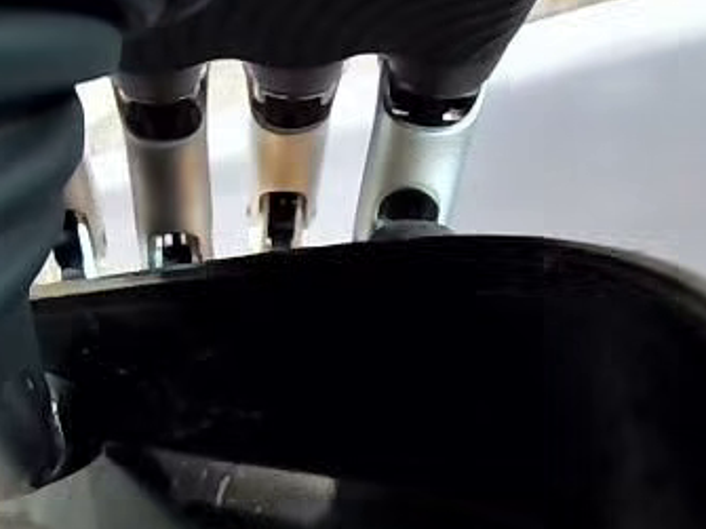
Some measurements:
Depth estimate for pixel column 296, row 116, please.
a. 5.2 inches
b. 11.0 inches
a.
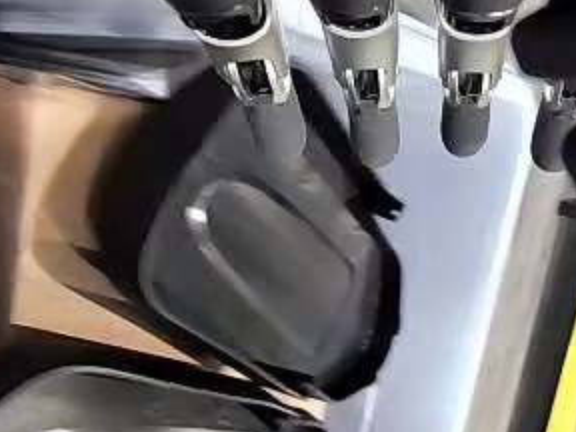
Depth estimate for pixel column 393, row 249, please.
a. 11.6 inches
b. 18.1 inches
b.
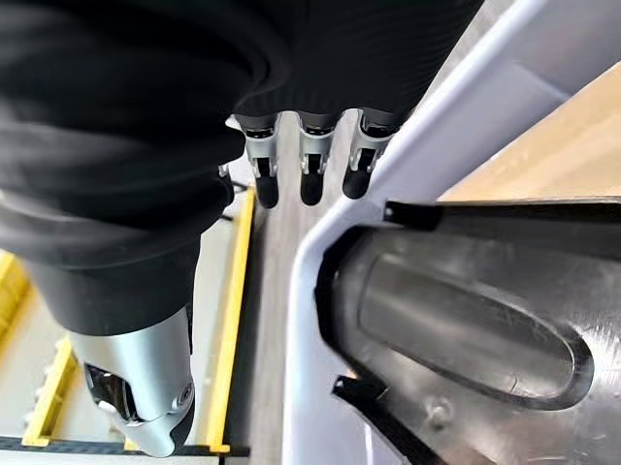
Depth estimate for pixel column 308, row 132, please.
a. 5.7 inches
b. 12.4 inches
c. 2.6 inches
a.
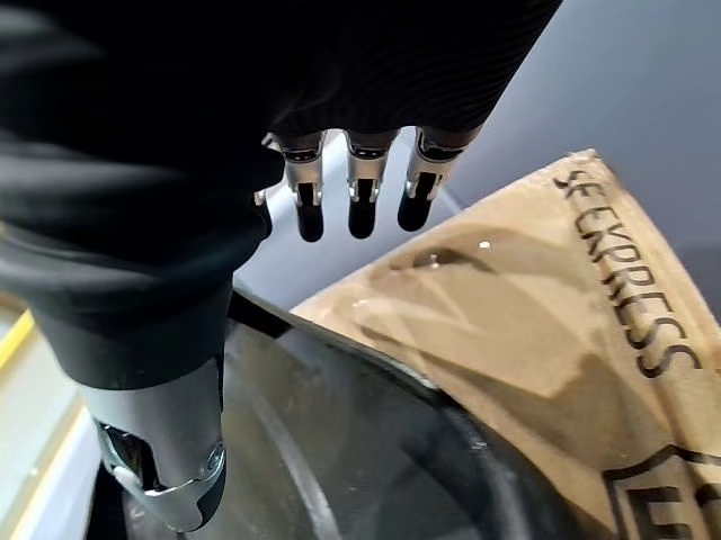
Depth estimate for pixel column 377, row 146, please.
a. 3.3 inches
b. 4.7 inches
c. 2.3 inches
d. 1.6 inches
b.
